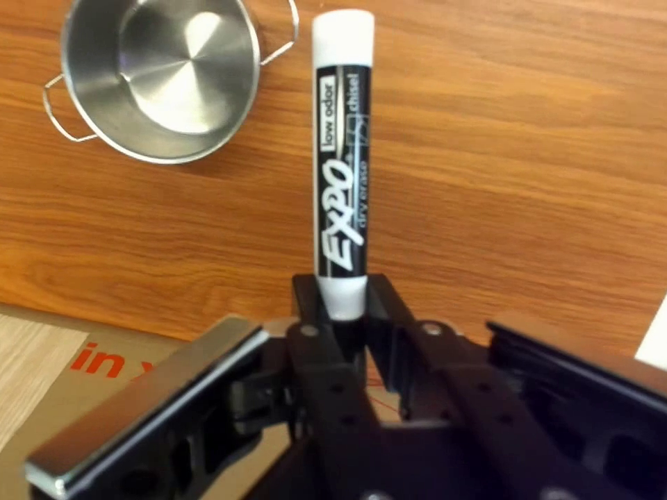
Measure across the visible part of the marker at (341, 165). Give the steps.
Physical size ≈ 1.6 cm
Endpoints: (314, 165), (368, 165)
Size in pixels = 368 - 314 = 54 px
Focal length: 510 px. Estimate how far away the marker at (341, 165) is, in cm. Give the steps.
Distance = focal length * physical size / size in pixels = 510 * 1.6 / 54 = 15.1 cm
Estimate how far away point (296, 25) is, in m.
0.286
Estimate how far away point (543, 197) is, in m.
0.302
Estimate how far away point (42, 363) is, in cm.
34.3
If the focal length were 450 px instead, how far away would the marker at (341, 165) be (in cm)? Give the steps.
Distance = focal length * physical size / size in pixels = 450 * 1.6 / 54 = 13.3 cm
